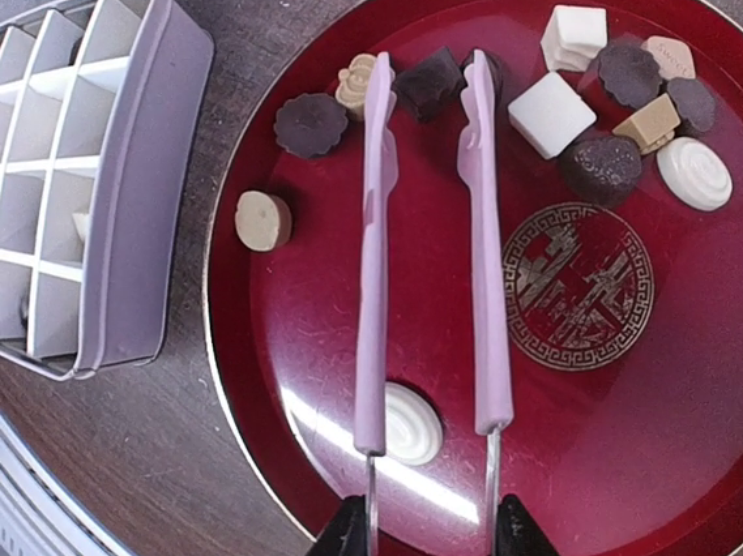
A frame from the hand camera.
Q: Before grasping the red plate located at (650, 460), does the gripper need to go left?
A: No
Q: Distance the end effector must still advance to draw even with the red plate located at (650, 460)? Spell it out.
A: Six centimetres
